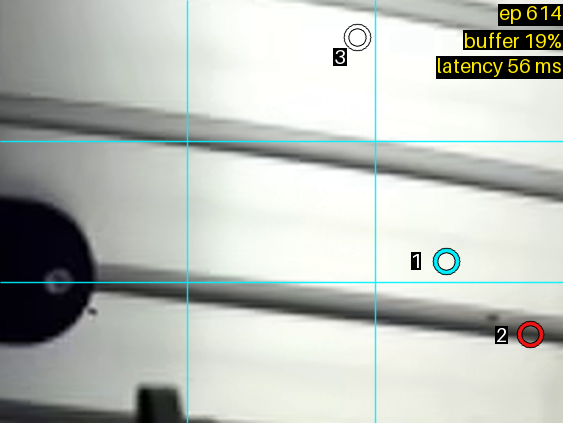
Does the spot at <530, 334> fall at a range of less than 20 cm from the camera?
Nope.
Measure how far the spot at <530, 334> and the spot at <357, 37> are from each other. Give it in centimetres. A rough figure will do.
Around 12 cm.
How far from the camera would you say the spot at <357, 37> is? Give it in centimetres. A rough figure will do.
Around 33 cm.
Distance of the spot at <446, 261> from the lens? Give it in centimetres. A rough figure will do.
Around 36 cm.
